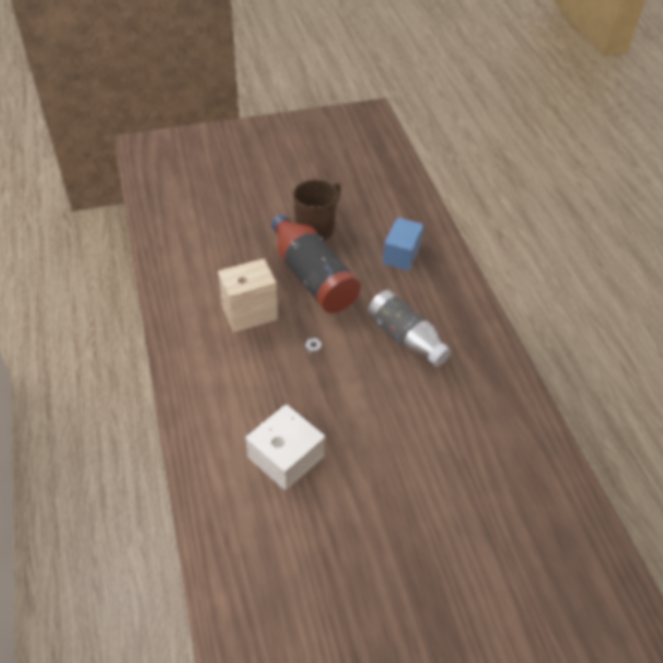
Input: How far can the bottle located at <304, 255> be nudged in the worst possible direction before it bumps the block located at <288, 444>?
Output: Approx. 0.19 meters.
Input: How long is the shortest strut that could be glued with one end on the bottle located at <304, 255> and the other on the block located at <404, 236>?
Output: Approx. 0.08 meters.
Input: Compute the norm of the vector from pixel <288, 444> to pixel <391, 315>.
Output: Approx. 0.26 meters.
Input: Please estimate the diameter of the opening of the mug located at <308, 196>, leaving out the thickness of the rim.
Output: Approx. 0.07 meters.
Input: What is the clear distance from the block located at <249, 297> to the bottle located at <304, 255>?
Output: Approx. 0.05 meters.
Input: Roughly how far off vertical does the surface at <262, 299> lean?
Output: Approx. 0°.
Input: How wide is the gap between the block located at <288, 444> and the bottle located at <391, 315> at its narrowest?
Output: Approx. 0.20 meters.
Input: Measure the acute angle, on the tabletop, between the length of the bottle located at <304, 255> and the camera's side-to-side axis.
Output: Approx. 58°.
